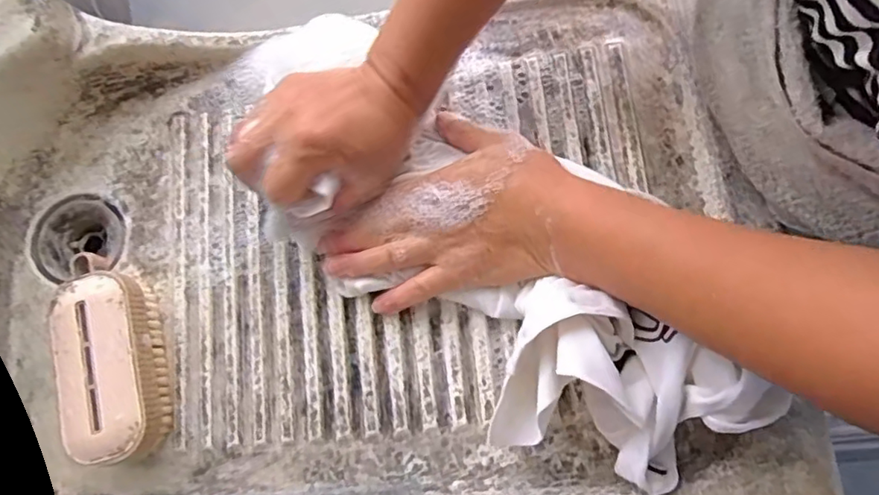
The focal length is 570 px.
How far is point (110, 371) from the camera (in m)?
0.357
